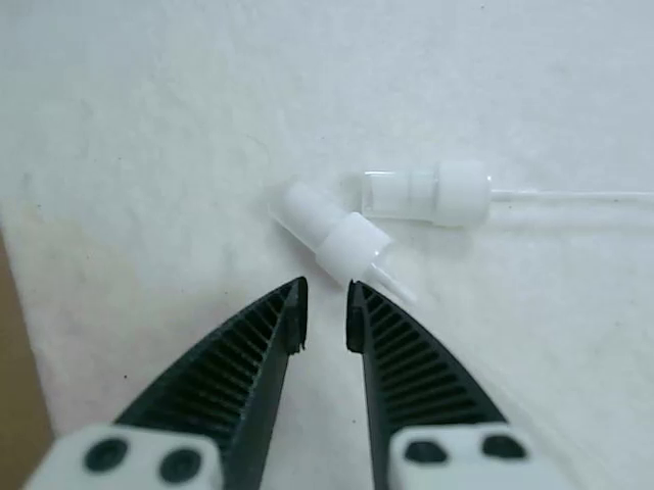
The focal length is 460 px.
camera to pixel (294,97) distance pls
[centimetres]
19.2 centimetres
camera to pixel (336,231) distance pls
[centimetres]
15.1 centimetres
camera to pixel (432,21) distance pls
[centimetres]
19.6 centimetres
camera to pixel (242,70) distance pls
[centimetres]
19.8 centimetres
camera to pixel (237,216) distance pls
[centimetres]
17.9 centimetres
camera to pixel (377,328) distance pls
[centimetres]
11.6 centimetres
